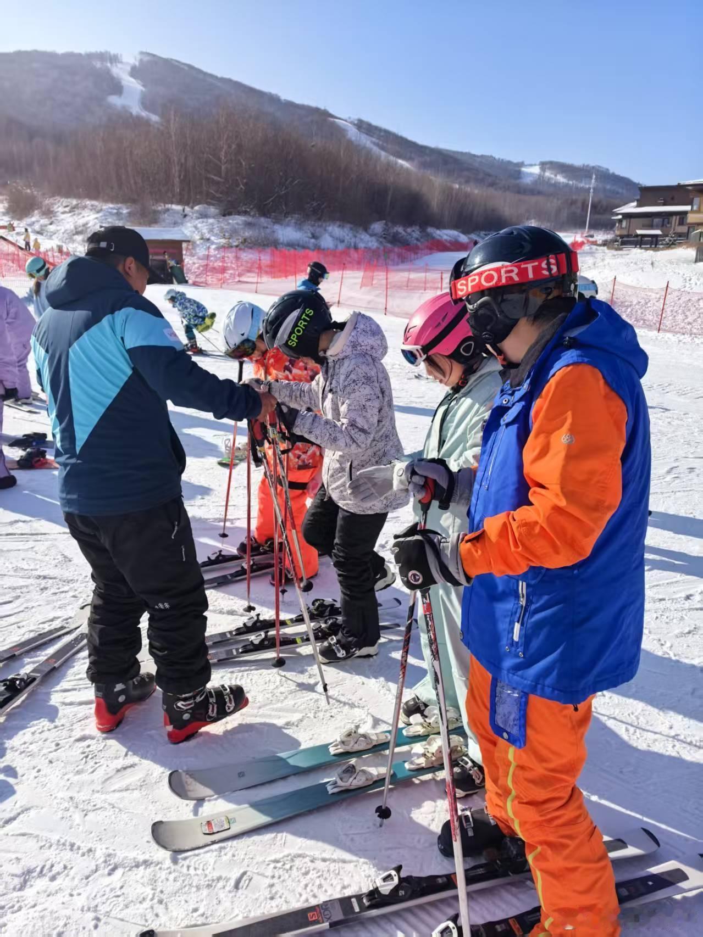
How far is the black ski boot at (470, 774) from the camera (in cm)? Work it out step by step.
Endpoints: (466, 755), (466, 797)
Real span: about 17.5 cm
Apparent span = 797 - 755 = 42 px
Focal length: about 590 px
Distance = focal length * real span / apparent span = 590 * 17.5 / 42 = 245.8 cm
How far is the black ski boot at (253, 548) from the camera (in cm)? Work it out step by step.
Endpoints: (237, 547), (273, 547)
Real span: about 28.4 cm
Apparent span = 273 - 237 = 36 px
Distance = focal length * real span / apparent span = 590 * 28.4 / 36 = 465.4 cm
